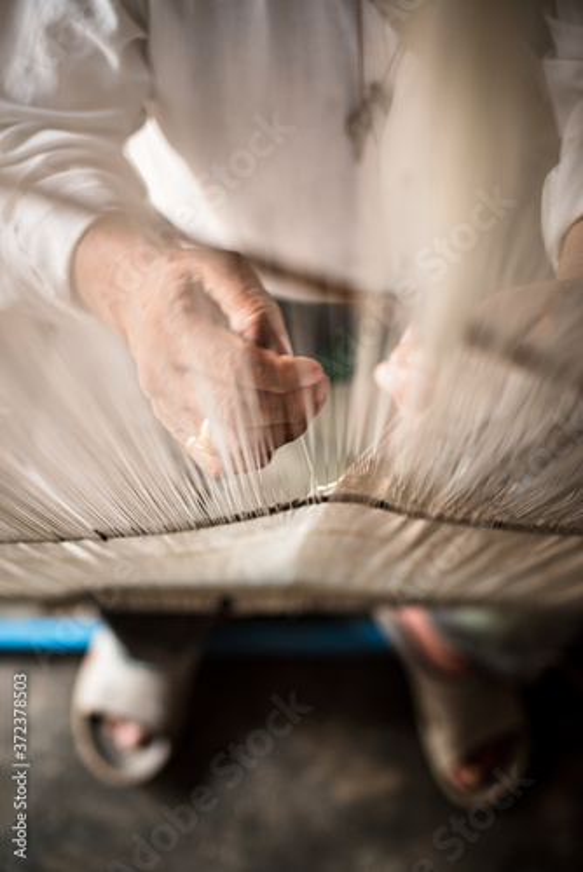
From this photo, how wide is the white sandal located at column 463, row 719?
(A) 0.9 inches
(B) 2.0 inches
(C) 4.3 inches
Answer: C
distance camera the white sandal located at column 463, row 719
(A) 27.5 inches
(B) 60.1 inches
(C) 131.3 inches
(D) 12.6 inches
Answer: A
